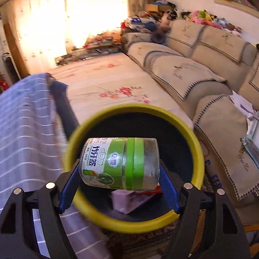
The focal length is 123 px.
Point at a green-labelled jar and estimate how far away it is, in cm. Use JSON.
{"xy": [120, 163], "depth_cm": 10.2}
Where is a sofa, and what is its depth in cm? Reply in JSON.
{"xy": [210, 83], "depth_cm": 66.0}
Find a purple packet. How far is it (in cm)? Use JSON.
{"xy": [126, 201], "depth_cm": 21.5}
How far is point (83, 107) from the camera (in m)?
0.994
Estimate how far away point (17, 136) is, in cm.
16.0
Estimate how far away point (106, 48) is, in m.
1.896
